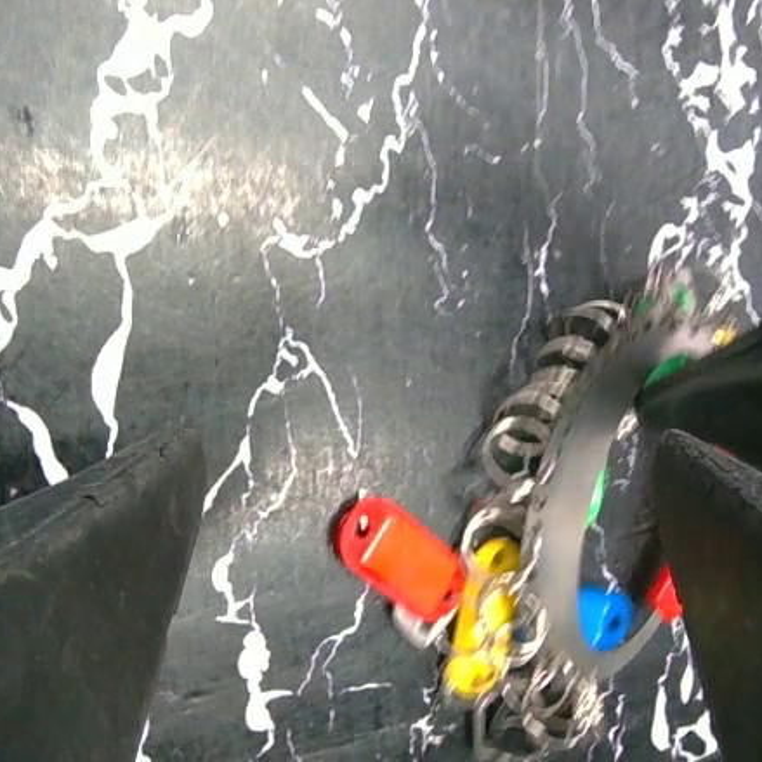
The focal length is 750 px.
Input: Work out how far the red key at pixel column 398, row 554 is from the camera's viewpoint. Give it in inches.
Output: 8.6 in.
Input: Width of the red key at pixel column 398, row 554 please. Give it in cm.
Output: 2.2 cm.
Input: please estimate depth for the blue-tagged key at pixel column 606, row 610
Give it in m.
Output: 0.265 m.
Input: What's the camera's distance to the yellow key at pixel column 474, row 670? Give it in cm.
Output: 23.7 cm.
